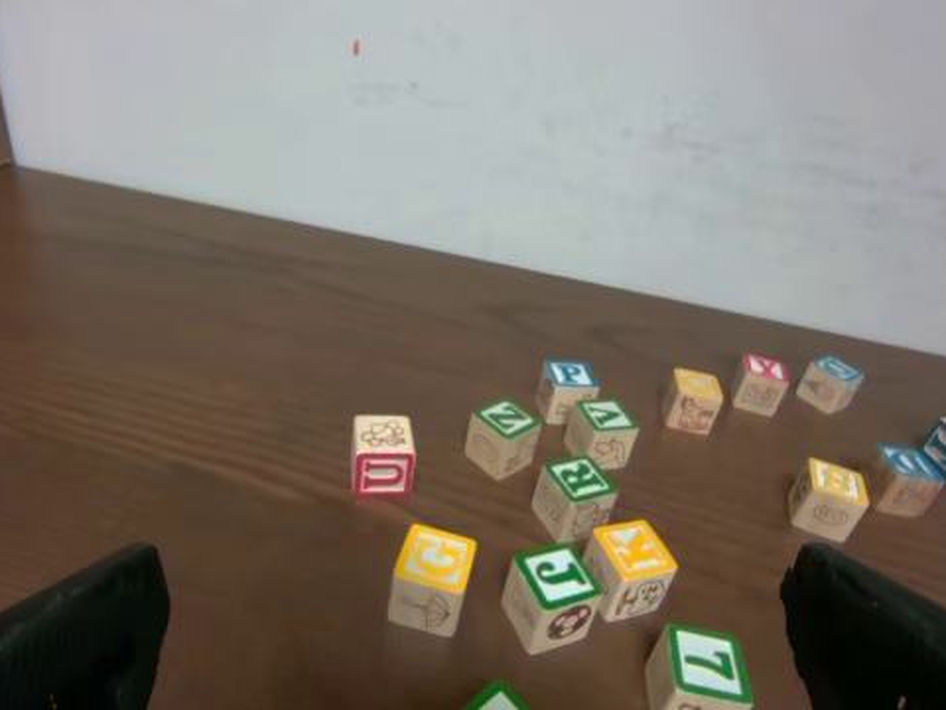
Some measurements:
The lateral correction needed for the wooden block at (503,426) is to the right.
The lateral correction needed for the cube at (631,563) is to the right.
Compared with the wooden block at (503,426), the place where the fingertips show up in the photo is lower.
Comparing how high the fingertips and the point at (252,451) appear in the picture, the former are lower.
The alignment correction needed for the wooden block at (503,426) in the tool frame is 1.8cm right and 11.8cm down.
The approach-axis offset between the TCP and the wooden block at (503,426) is 22.8cm.
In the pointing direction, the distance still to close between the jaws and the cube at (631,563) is 14.4cm.
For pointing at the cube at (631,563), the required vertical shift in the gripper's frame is down.
